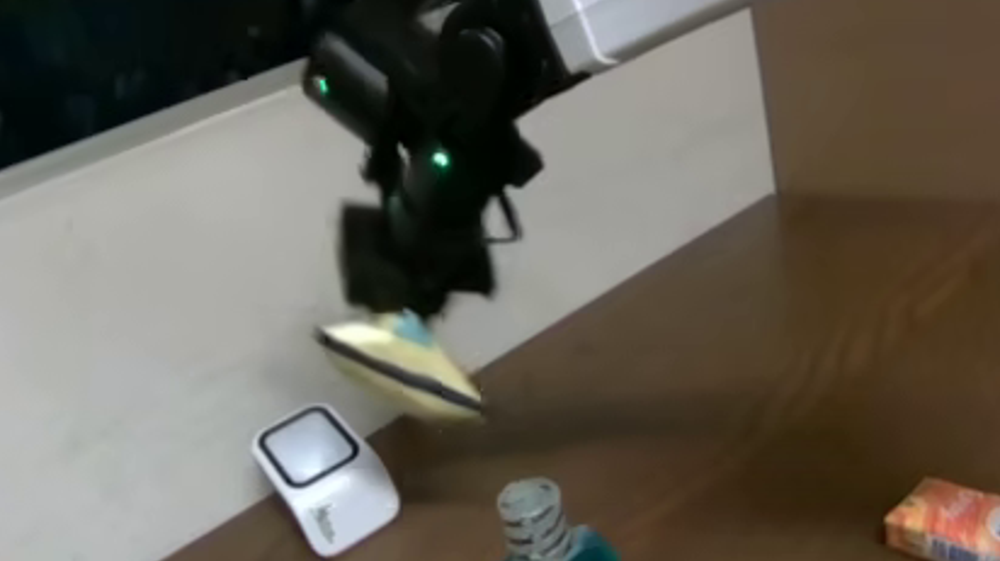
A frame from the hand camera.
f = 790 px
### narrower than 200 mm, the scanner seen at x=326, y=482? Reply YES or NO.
YES.

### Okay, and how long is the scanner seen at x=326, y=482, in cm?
~13.5 cm.

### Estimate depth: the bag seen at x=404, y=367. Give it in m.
~0.514 m.

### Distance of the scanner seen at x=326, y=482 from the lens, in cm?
~66.9 cm.

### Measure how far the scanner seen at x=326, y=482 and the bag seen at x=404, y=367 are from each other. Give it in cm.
~19.4 cm.

